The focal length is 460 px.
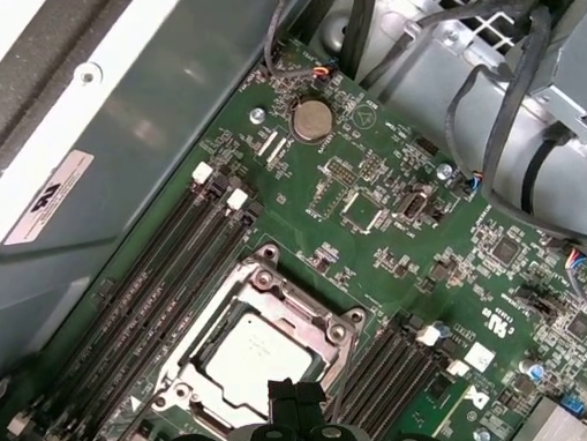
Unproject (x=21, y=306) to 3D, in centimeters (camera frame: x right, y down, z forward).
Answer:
(-10.2, 3.2, 16.4)

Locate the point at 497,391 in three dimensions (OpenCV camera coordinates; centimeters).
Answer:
(10.8, 9.1, 24.7)

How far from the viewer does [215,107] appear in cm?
22.5

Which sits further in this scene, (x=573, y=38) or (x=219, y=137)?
(x=219, y=137)

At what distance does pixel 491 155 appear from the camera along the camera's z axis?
7.82 inches

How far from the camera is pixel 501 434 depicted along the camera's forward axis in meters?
0.247

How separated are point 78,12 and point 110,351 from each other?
0.612ft

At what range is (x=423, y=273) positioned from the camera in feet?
0.793

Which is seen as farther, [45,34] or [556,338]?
[556,338]

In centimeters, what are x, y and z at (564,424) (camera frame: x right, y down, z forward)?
(13.9, 10.5, 24.0)

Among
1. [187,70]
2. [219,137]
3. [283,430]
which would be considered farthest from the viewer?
[219,137]

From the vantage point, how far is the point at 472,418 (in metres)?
0.245

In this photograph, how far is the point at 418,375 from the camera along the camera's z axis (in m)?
0.236

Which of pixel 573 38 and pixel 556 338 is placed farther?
pixel 556 338

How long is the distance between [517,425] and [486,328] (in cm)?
5.5

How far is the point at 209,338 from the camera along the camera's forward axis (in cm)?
22.7

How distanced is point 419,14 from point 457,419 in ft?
0.723

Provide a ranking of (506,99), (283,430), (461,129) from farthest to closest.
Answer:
(461,129) > (506,99) > (283,430)

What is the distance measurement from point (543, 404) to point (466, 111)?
16.1 centimetres

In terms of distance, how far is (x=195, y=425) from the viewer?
0.229 m

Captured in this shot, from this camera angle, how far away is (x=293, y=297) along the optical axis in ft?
0.746

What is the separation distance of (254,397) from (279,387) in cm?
9.6
